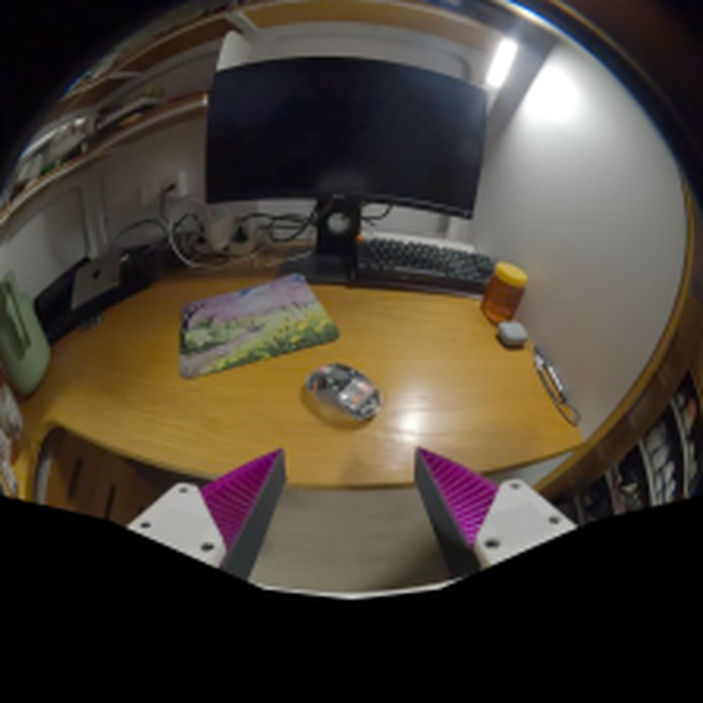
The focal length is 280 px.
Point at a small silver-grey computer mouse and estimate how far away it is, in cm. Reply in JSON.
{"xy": [343, 387], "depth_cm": 32.9}
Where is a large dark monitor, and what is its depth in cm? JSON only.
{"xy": [343, 133], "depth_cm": 38.7}
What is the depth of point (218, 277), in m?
0.568
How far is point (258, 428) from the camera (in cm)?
31.0
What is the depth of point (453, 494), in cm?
10.2
